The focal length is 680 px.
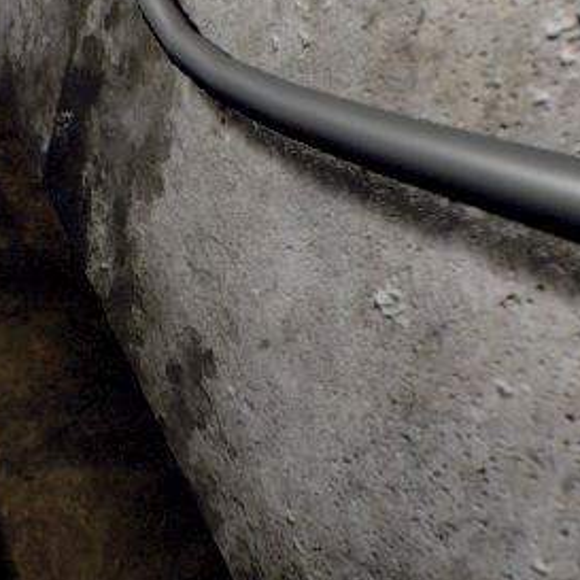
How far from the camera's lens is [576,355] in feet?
2.48

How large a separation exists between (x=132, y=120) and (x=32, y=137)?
2.25 ft

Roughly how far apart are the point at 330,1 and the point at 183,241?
0.55 m

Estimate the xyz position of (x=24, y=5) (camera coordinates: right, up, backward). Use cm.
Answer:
(-82, 88, -191)

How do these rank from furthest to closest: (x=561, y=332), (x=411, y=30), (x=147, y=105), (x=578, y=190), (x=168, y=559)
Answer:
1. (x=147, y=105)
2. (x=168, y=559)
3. (x=411, y=30)
4. (x=561, y=332)
5. (x=578, y=190)

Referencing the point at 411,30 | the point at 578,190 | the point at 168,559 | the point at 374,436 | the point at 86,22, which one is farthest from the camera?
the point at 86,22

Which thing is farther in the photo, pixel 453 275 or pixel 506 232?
pixel 453 275

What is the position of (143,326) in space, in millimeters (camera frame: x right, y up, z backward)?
(-330, -77, -1477)

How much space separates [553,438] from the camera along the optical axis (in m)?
0.79

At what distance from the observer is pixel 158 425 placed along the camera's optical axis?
146cm

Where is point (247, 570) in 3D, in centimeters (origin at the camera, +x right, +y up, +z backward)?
(-9, -48, -125)

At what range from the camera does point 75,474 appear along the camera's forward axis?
129 centimetres

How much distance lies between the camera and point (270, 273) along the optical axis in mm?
1112

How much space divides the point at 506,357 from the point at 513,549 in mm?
209

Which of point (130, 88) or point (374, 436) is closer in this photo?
point (374, 436)

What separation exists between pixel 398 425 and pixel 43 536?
26.1 inches

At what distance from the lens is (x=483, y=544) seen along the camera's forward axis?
870 mm

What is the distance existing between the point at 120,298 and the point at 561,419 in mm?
1031

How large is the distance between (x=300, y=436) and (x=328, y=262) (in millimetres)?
282

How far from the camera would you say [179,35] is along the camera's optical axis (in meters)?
1.06

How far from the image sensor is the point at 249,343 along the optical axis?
46.3 inches

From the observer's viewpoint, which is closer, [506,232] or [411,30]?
[506,232]

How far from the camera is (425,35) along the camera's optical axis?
0.83 metres
